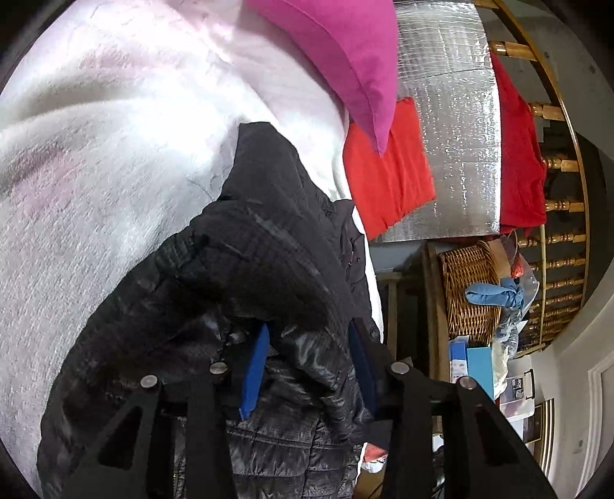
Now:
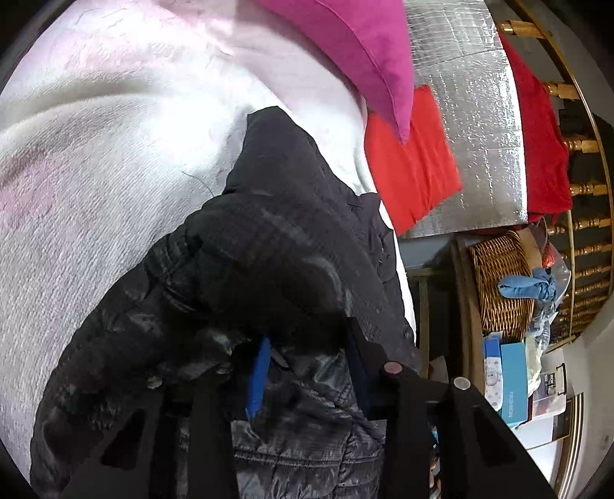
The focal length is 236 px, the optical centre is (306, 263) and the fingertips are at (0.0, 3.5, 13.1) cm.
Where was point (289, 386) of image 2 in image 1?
[265, 370]
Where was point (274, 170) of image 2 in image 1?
[265, 181]
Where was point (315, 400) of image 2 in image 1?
[287, 385]
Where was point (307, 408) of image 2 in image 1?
[281, 391]
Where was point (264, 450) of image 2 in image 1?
[243, 426]
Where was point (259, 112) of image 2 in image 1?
[251, 125]
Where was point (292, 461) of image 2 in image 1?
[268, 439]
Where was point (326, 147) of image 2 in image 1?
[307, 155]
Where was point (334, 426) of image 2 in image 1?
[304, 411]
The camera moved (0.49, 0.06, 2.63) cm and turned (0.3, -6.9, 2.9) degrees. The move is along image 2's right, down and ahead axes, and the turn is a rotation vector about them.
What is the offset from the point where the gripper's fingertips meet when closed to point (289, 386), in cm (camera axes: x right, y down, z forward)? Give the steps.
In image 1: (265, 370)
Lens distortion: too large to triangulate
Depth by eye: about 15.5 cm
Right of the camera: about -1.2 cm
Down from the camera: about 9.0 cm
Offset = (right, down, depth) - fingertips = (-1.2, 9.0, 15.5) - (0.0, 3.5, 13.1) = (-1.2, 5.5, 2.4) cm
Between the fingers? no
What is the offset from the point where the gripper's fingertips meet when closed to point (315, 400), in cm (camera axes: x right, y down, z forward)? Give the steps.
In image 1: (287, 385)
Lens distortion: too large to triangulate
Depth by eye: about 16.7 cm
Right of the camera: about 0.8 cm
Down from the camera: about 11.1 cm
Offset = (right, down, depth) - fingertips = (0.8, 11.1, 16.7) - (0.0, 3.5, 13.1) = (0.8, 7.6, 3.6) cm
Between the fingers? no
